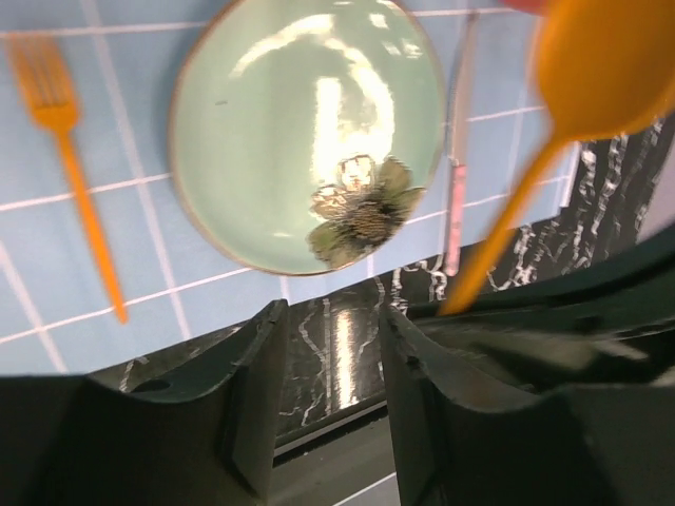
the spoon located at (603, 52) L-R distance from jaws	3in to the right
TCP approach distance the pale green flower-printed plate located at (308, 108)	7in
the slim orange utensil located at (36, 60) side relative to gripper (left/right)	left
